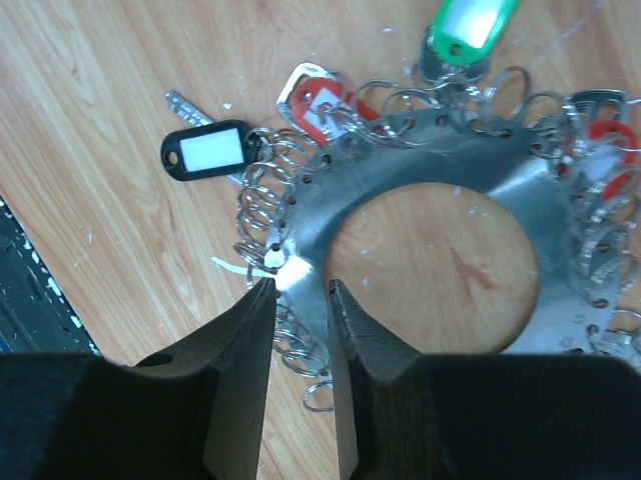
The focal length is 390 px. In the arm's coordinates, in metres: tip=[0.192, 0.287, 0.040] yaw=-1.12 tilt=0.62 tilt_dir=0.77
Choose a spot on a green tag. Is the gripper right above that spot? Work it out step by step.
Green tag: pixel (468, 25)
Spot straight below the gripper: (315, 265)
Error right in the picture ≈ 0.054 m
Error up in the picture ≈ 0.093 m
Picture right, in the arm's axes = (cos(yaw), sin(yaw)) = (cos(-1.12), sin(-1.12)) = (0.436, -0.900)
Picture up, in the arm's axes = (-sin(yaw), cos(yaw)) = (0.900, 0.436)
Move = error right × picture right + error up × picture up = 0.054 × (0.436, -0.900) + 0.093 × (0.900, 0.436) = (0.107, -0.008) m
Target = tip + move = (0.192, 0.287) + (0.107, -0.008) = (0.299, 0.279) m
Length of the move = √(0.107² + (-0.008)²) = 0.107 m
Lined up (within 0.02 m)? 0.107 ≥ 0.02, so no
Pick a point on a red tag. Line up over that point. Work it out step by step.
Red tag: pixel (316, 90)
Spot straight below the gripper: (315, 265)
Error right in the picture ≈ 0.001 m
Error up in the picture ≈ 0.073 m
Picture right, in the arm's axes = (cos(yaw), sin(yaw)) = (cos(-1.12), sin(-1.12)) = (0.436, -0.900)
Picture up, in the arm's axes = (-sin(yaw), cos(yaw)) = (0.900, 0.436)
Move = error right × picture right + error up × picture up = 0.001 × (0.436, -0.900) + 0.073 × (0.900, 0.436) = (0.066, 0.031) m
Target = tip + move = (0.192, 0.287) + (0.066, 0.031) = (0.258, 0.318) m
Length of the move = √(0.066² + 0.031²) = 0.073 m
Lined up before moving (within 0.02 m)? 0.073 ≥ 0.02, so no
